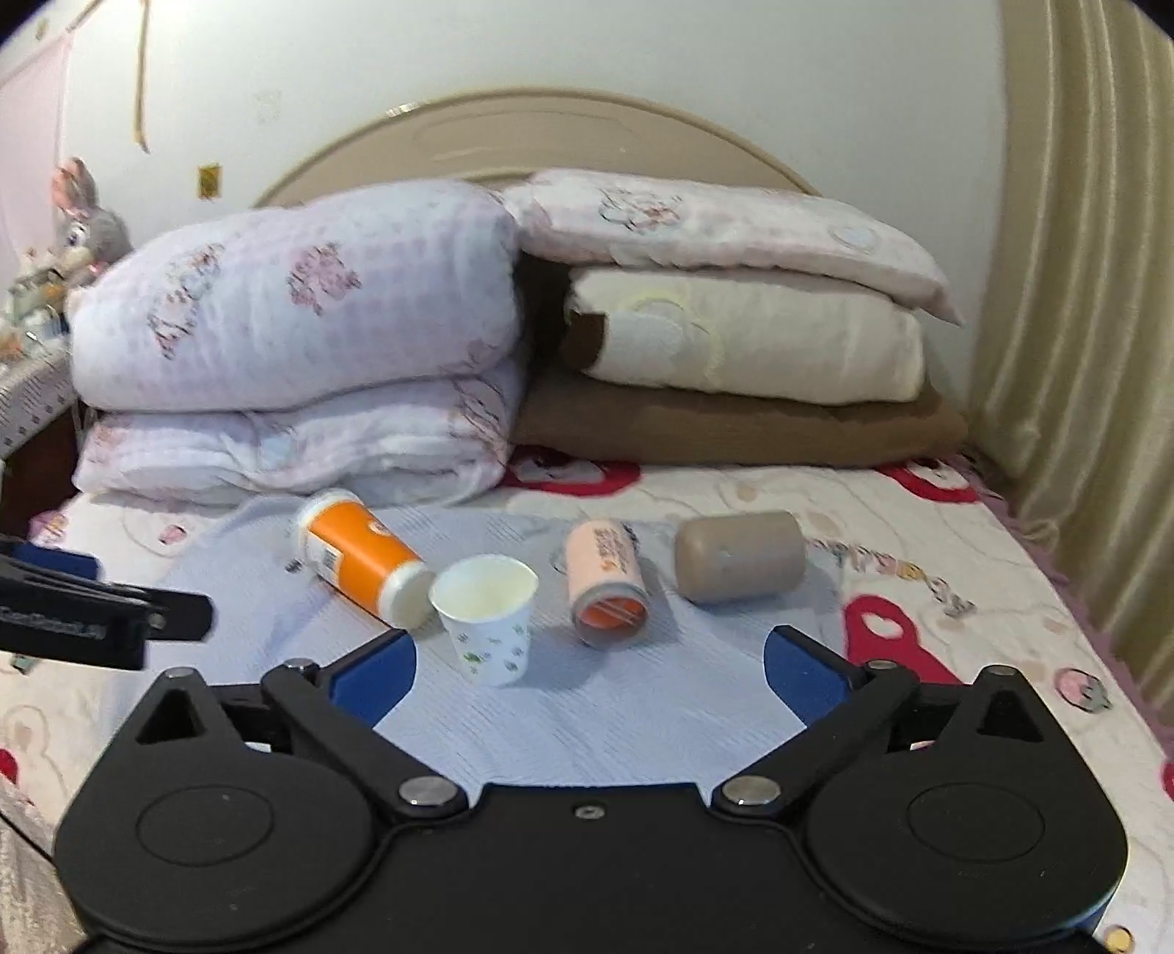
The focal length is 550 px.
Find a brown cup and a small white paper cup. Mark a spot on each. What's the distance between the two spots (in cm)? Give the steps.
Brown cup: pixel (740, 555), depth: about 43.9 cm
Small white paper cup: pixel (486, 616), depth: about 36.7 cm
Difference across the image: about 19.9 cm
Depth difference = 43.9 - 36.7 = 7.2 cm
Distance = sqrt(difference across the image^2 + depth difference^2) = sqrt(19.9^2 + 7.2^2) = 21.2 cm
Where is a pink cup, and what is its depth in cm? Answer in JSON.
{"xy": [607, 581], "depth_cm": 40.8}
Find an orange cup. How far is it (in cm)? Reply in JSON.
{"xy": [363, 559], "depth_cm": 42.3}
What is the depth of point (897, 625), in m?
0.479
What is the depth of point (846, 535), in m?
0.597
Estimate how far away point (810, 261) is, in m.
0.593
